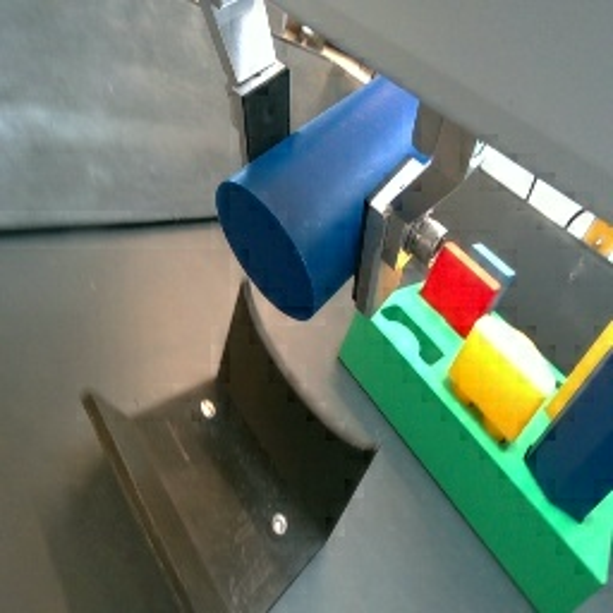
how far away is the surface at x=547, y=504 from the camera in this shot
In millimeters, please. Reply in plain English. Around 272 mm.
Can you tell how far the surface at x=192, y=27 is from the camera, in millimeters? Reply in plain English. 448 mm, roughly.
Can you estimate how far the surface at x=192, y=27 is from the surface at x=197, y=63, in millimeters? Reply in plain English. 34 mm or so.
